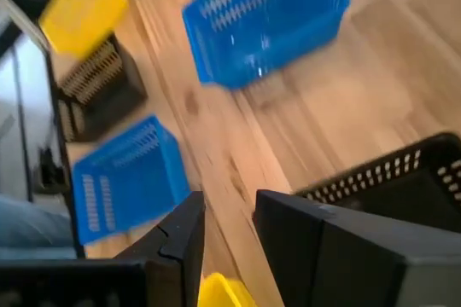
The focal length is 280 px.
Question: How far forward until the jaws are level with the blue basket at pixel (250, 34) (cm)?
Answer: About 27.3 centimeters.

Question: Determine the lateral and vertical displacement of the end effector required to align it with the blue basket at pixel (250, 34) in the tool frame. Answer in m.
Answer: You'd move 0.043 meters to the right and 0.075 meters up.

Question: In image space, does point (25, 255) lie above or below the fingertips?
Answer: In the picture, point (25, 255) is below the fingertips.

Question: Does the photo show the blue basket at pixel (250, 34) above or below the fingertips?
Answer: In the photo, the blue basket at pixel (250, 34) is above the fingertips.

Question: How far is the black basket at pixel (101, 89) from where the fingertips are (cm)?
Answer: 41.8 centimeters in a straight line.

